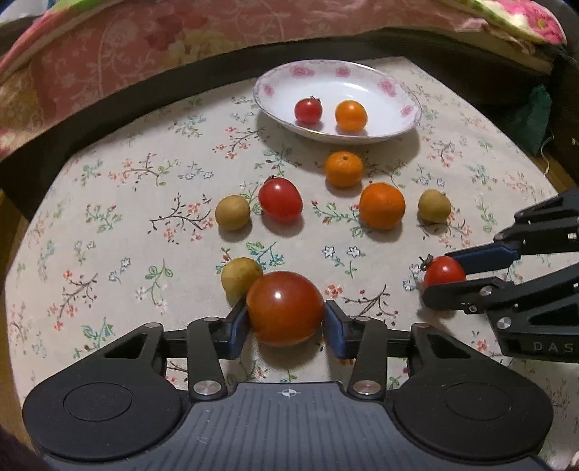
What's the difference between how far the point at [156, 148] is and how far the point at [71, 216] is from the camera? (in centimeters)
4.9
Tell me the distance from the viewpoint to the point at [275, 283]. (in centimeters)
13.6
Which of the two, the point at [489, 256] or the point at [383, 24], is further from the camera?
point at [383, 24]
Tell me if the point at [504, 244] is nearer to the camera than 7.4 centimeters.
no
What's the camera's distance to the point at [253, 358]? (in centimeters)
15.4
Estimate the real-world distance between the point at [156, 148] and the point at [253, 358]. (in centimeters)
23.9
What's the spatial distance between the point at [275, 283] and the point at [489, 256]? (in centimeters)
13.6
